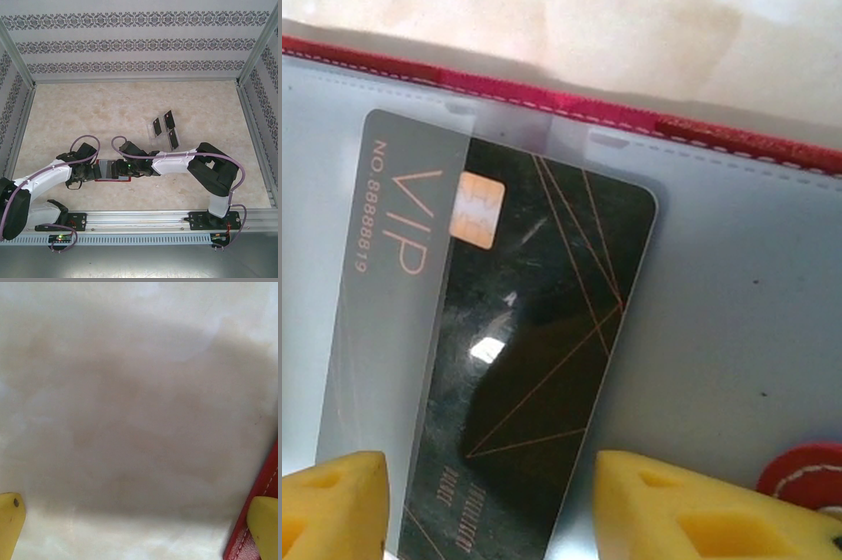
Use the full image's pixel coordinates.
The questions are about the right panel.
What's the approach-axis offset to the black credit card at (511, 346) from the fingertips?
0.4 inches
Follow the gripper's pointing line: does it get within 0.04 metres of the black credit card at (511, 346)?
Yes
